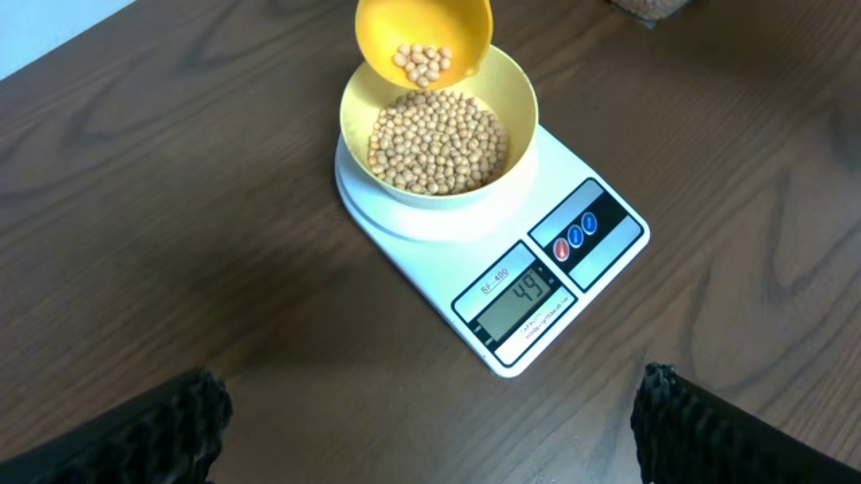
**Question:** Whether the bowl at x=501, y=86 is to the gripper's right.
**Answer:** Yes

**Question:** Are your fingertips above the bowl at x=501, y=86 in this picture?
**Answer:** No.

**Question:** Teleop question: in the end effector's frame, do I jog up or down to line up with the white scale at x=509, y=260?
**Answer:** Go down.

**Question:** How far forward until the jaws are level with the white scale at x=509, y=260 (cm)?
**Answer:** Roughly 19 cm ahead of the tips.

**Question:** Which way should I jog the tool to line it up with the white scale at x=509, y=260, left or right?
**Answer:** For the white scale at x=509, y=260, it's right.

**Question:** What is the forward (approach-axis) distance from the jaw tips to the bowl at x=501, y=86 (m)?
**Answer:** 0.24 m.

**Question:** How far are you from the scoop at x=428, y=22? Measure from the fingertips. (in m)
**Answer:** 0.19 m away.

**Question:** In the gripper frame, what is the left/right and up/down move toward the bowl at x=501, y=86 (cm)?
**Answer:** Go 4 cm right and 4 cm up.

